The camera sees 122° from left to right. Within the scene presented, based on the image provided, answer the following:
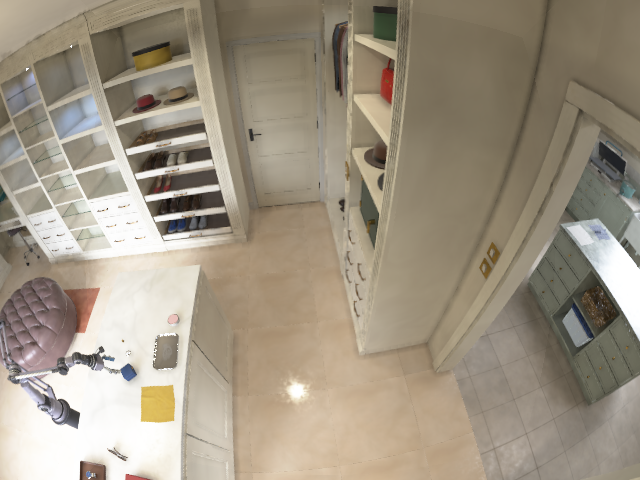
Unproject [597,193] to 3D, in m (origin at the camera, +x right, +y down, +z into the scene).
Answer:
(3.883, -0.651, 2.881)

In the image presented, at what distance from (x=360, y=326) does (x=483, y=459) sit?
1.50 meters

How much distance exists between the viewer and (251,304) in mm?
2697

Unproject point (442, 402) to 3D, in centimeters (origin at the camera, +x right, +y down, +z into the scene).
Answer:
(95.2, 126.3, 195.9)

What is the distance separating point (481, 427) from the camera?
176.0cm

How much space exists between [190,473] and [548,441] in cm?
258.5

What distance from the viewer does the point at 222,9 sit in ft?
6.78

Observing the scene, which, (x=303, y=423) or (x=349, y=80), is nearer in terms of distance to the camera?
(x=349, y=80)

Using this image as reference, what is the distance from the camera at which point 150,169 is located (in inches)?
103.29

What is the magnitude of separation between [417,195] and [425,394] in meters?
1.66

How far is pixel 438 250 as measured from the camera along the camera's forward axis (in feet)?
4.95

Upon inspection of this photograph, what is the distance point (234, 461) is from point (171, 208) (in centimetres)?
255.1

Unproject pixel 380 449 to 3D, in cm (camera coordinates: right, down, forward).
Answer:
(43.1, 149.2, 174.4)

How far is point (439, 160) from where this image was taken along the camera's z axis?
1.12 m

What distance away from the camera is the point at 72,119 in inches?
87.07

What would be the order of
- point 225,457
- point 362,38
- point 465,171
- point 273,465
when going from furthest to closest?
point 273,465, point 225,457, point 362,38, point 465,171

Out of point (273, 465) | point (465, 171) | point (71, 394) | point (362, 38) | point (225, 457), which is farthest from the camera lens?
point (71, 394)

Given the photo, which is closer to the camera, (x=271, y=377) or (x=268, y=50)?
(x=271, y=377)

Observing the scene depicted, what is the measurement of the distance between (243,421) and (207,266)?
1682 mm

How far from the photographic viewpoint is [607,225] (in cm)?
276.3

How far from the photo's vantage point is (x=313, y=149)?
10.722 ft

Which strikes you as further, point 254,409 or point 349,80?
point 254,409

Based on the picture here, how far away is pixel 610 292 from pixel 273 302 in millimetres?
2953
